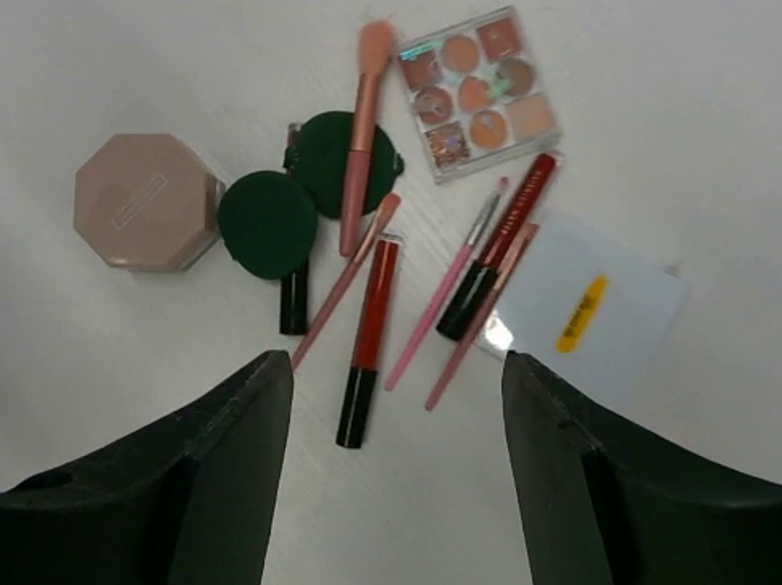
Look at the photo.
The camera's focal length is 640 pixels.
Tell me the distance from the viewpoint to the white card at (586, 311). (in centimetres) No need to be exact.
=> 30 cm
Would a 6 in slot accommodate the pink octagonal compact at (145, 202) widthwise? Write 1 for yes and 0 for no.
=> 1
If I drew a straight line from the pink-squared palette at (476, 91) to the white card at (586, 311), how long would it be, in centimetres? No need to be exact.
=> 12 cm
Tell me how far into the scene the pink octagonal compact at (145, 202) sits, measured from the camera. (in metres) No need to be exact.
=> 0.29 m
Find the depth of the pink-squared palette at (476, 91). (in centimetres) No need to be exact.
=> 31 cm
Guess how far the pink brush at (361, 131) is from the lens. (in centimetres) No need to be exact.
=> 30 cm
